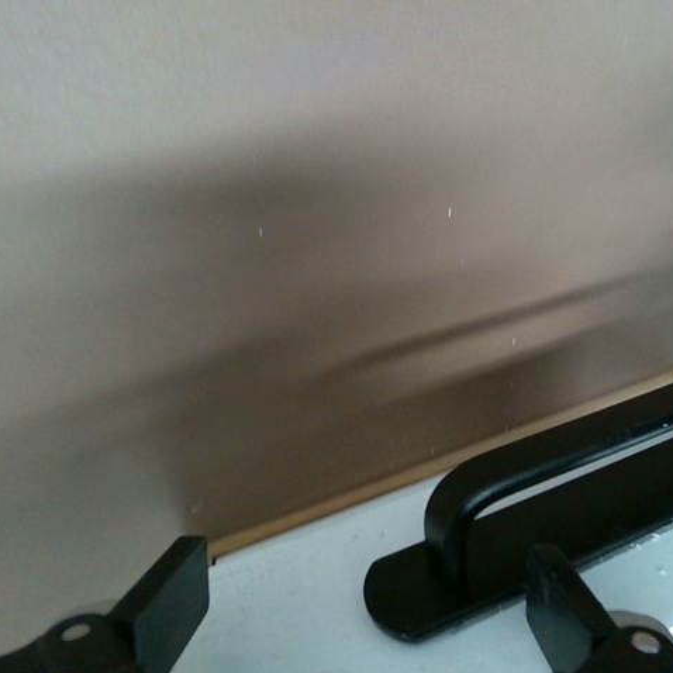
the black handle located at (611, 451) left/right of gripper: Right.
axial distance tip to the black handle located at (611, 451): 9 millimetres.
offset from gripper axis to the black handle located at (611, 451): Right: 75 millimetres, then up: 28 millimetres.
